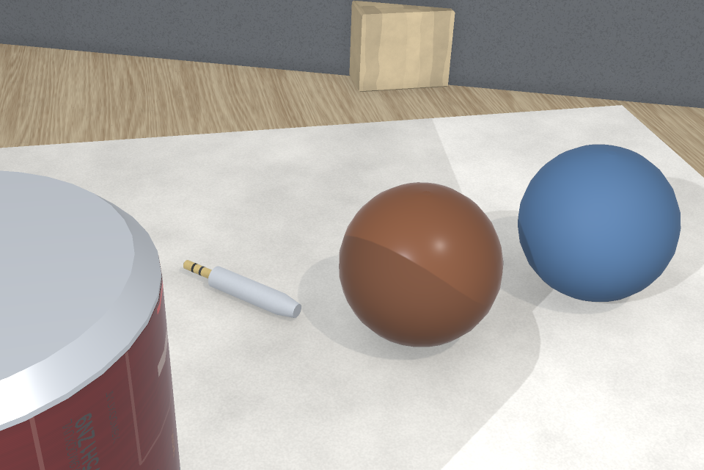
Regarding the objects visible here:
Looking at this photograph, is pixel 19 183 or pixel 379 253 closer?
pixel 19 183

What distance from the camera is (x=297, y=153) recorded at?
421 mm

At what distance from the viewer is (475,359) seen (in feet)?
0.989

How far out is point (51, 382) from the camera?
0.128 meters

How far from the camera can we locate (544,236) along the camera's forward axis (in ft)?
1.008

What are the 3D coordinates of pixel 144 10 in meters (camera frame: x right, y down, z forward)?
(-0.573, -0.617, 2.511)

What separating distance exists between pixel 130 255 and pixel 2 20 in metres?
2.694

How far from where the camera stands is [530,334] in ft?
1.029

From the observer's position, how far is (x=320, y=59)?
2.508 m

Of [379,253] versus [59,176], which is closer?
[379,253]

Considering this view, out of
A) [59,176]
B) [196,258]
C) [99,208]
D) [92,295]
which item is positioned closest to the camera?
[92,295]

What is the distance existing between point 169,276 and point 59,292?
19.5cm

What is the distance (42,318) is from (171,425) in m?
0.039

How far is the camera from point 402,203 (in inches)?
11.11

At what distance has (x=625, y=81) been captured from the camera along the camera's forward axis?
241.0 centimetres

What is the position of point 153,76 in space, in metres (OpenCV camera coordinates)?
(-0.537, -0.428, 2.469)

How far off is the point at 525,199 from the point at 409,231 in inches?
2.48

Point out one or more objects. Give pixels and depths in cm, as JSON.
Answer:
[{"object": "plug", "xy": [247, 290], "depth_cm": 31.8}]
